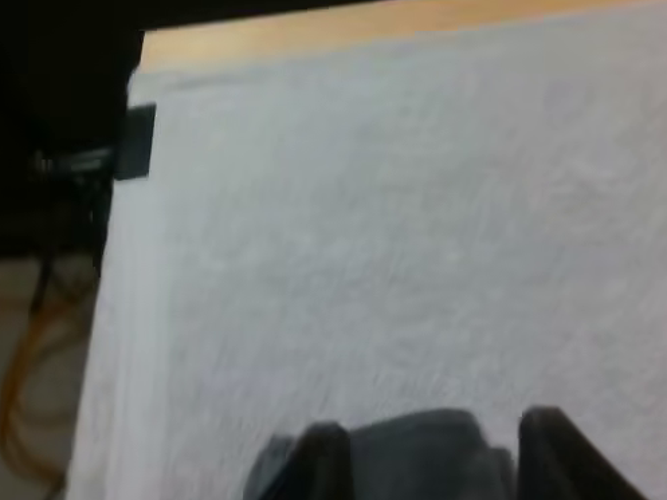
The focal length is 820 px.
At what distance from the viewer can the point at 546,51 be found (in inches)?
23.73

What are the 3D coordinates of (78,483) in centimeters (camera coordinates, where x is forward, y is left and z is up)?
(47.7, 14.3, -13.2)

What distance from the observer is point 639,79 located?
0.57 m

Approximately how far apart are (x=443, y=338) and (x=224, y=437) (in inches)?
5.46

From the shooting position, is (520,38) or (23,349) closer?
(520,38)

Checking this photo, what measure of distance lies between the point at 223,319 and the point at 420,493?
195 millimetres

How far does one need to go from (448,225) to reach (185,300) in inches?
6.99

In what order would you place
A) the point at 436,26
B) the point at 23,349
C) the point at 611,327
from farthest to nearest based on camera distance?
the point at 23,349 → the point at 436,26 → the point at 611,327

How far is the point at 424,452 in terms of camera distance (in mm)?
388

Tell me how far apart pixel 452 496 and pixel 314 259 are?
0.21 metres

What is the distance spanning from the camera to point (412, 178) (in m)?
0.56

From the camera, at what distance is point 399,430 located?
0.40 meters

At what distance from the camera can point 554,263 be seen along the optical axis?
1.637 feet

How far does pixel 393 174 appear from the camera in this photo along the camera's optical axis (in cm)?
56.6

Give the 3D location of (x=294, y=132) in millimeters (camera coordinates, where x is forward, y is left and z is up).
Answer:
(608, 29, 88)

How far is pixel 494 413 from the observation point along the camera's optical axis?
0.45 m

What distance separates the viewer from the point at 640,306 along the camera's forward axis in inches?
18.51

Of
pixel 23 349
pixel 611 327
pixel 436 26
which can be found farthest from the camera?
pixel 23 349

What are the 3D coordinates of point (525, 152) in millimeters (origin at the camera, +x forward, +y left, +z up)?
(553, -131, 67)

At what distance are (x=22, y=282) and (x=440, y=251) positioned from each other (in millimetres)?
1268

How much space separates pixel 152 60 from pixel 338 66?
0.520 feet

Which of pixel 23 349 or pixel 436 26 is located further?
pixel 23 349
